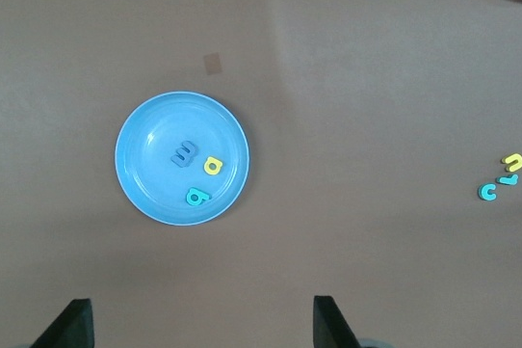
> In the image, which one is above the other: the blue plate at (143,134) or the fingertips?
the blue plate at (143,134)
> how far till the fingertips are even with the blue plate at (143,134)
402 mm
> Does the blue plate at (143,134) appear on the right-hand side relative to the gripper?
nope
